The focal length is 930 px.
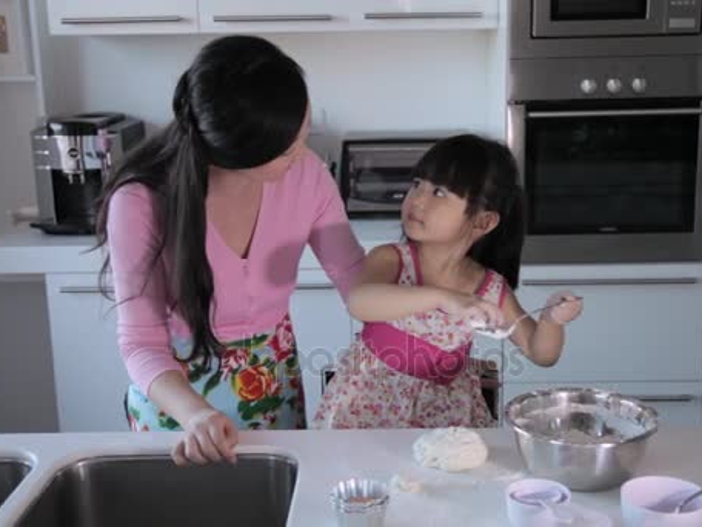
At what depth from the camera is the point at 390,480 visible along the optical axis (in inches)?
46.7

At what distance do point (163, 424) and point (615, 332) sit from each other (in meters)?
1.46

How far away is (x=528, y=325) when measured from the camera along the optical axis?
1568mm

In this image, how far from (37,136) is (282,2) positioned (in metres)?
0.76

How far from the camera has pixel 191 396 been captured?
1318 mm

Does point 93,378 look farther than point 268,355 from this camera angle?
Yes

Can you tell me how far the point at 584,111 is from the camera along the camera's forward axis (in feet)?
8.01

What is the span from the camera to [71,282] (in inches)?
101

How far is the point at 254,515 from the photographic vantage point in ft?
4.34

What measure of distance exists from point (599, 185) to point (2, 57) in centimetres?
184

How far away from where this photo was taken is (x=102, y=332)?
260 cm

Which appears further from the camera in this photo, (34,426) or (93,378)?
(34,426)

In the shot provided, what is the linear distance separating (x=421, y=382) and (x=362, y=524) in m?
0.58

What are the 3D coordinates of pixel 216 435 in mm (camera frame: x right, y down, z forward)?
(-178, 228, 1239)

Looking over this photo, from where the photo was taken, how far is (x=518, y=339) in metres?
1.57

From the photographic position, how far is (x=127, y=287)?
1392 mm

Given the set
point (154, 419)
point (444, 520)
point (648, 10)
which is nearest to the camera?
point (444, 520)

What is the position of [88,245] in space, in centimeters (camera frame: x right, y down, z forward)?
(-71, -5, 254)

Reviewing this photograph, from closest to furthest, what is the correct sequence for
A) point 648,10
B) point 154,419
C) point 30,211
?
point 154,419 < point 648,10 < point 30,211

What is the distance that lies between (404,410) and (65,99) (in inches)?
73.9

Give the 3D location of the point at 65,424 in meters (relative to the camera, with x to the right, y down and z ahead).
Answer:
(-0.82, 0.46, 2.68)

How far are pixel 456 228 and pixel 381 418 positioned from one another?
1.14 ft
